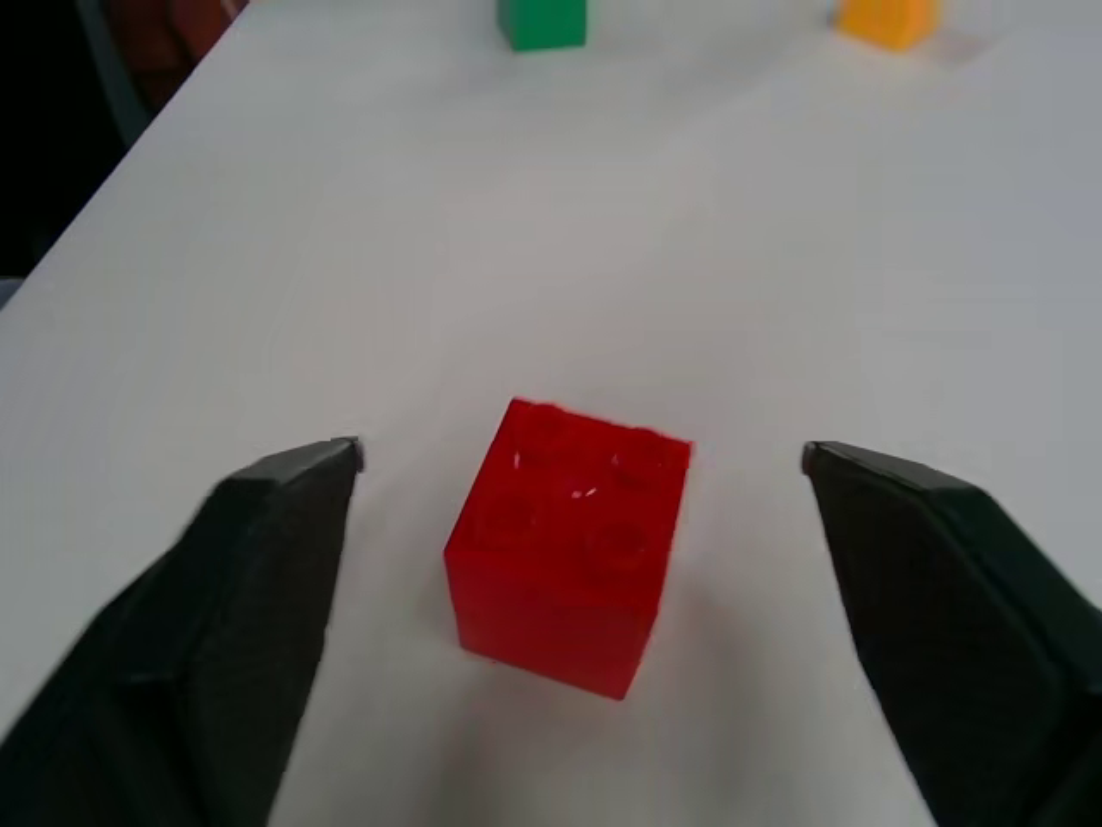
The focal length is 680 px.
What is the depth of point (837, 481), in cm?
9.3
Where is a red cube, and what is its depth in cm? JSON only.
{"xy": [557, 555], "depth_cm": 10.0}
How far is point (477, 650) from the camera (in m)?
0.124
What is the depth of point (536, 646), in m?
0.114
